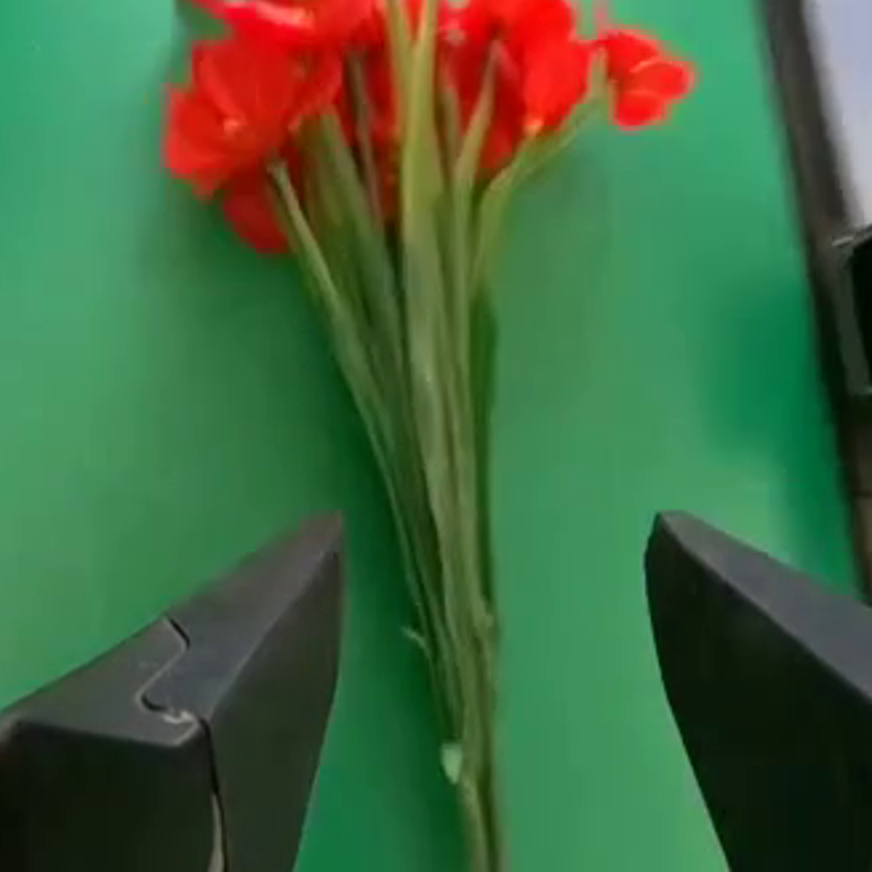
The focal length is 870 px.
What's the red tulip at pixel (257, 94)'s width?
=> It measures about 3.2 centimeters.
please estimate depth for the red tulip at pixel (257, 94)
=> 16.5 centimeters, roughly.
